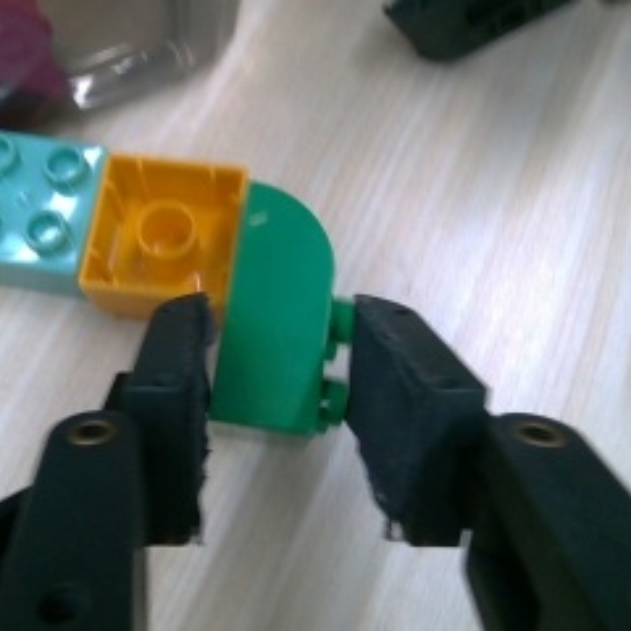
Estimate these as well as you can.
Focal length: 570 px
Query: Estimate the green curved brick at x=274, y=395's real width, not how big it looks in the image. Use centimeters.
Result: The green curved brick at x=274, y=395: about 2.1 cm.
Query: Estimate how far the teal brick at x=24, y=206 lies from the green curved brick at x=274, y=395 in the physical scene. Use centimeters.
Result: roughly 7.2 cm
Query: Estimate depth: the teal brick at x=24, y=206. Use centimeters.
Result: Roughly 12.7 cm.
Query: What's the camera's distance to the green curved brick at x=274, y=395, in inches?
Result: Close to 3.9 in.
